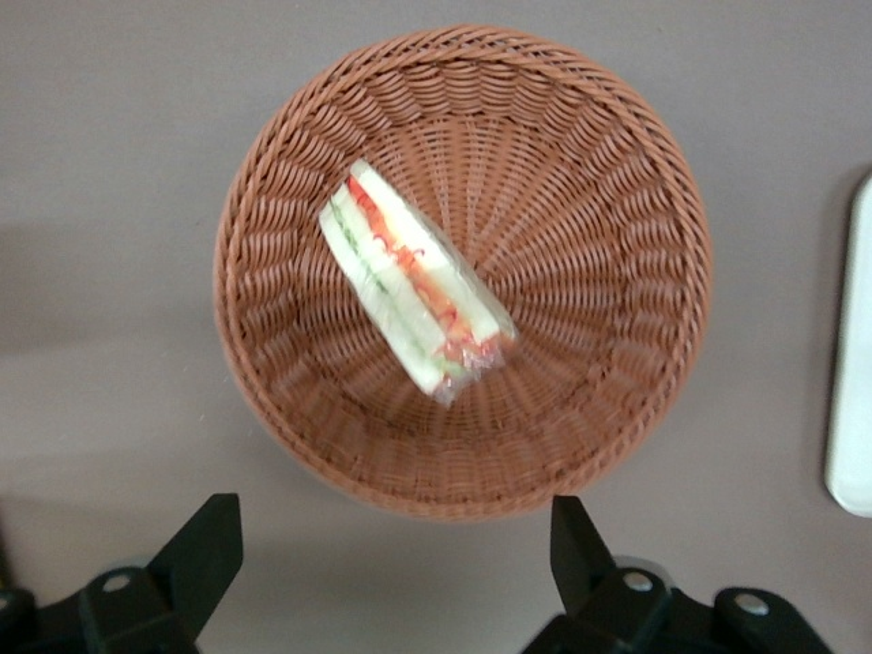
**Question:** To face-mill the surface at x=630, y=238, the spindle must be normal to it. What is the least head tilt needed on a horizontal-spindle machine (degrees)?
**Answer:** Around 27 deg.

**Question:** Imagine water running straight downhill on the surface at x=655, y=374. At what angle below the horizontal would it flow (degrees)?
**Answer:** Around 65 deg.

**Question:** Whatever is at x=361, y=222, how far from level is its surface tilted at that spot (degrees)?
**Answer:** Around 50 deg.

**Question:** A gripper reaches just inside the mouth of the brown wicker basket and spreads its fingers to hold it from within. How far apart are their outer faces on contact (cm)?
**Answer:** Around 27.2cm.

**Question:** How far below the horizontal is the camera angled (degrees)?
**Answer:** Around 77 deg.

